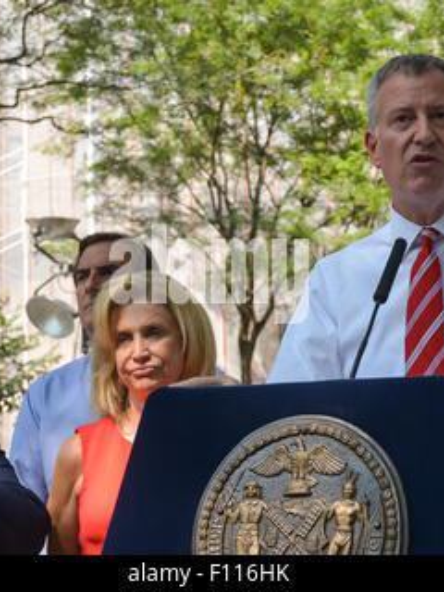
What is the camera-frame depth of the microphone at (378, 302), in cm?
194.6
